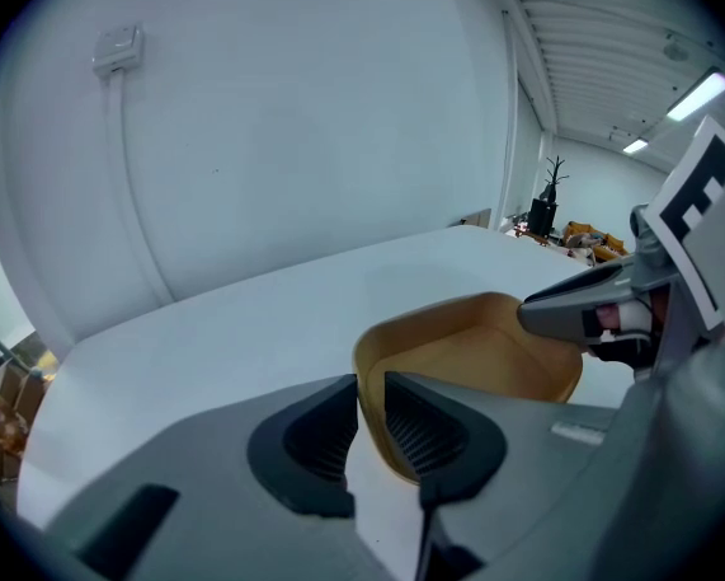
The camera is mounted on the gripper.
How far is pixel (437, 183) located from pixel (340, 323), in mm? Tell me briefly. The distance separating pixel (437, 183) and pixel (340, 323) is roughly 672 millimeters.
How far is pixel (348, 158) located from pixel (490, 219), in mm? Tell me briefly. The distance separating pixel (348, 158) and pixel (490, 219) is roughly 1208 millimeters.
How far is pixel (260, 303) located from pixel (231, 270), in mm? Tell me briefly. The distance separating pixel (260, 303) and pixel (231, 270) is roughly 161 millimeters.
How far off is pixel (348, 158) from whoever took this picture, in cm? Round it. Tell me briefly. Relative to the camera, pixel (348, 158) sits at a depth of 41 centimeters.
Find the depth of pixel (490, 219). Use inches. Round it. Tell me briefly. Pixel (490, 219) lies at roughly 45 inches from the camera.
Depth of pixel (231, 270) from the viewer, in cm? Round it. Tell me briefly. Relative to the camera, pixel (231, 270) sits at a depth of 36 centimeters.
